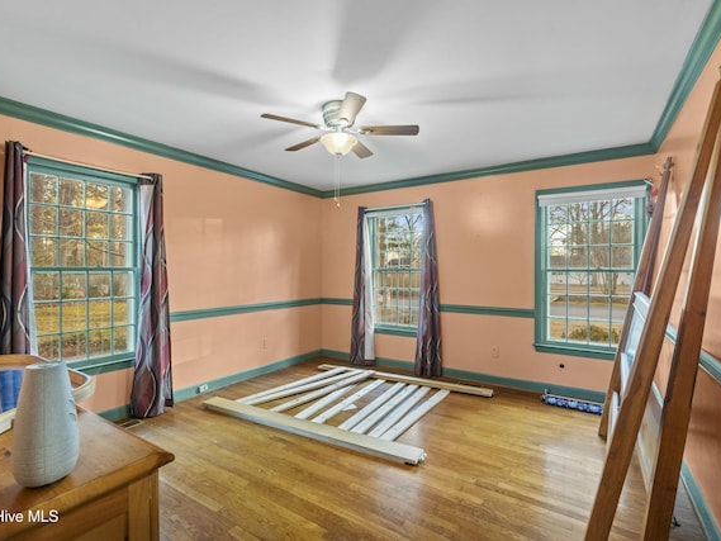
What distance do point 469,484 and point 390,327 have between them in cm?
290

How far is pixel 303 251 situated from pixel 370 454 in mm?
3313

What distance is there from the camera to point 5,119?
103 inches

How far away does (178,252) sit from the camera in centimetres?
373

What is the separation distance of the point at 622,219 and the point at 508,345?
1.73 m

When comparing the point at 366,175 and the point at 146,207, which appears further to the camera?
the point at 366,175

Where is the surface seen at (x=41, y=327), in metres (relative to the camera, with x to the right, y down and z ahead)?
(-2.57, 0.46, 2.88)

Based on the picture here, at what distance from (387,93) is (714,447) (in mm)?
2675

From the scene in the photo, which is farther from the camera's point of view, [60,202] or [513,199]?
[513,199]

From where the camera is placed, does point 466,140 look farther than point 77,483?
Yes

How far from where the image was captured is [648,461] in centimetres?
170

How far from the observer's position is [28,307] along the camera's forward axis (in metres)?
2.60

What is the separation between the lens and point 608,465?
156cm

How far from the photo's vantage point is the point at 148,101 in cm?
266

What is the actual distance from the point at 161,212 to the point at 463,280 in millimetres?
3410

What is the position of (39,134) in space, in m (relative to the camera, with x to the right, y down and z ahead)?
(-2.50, -1.05, 2.79)

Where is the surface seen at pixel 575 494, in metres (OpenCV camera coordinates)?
(1.29, 1.34, 2.26)

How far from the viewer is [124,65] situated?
2.20 meters

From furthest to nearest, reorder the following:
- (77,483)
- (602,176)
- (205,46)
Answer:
(602,176)
(205,46)
(77,483)

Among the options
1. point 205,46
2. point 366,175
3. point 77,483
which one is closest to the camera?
point 77,483

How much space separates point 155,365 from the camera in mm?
3321

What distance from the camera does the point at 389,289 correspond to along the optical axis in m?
5.31

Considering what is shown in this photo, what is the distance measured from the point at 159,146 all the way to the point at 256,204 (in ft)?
4.35
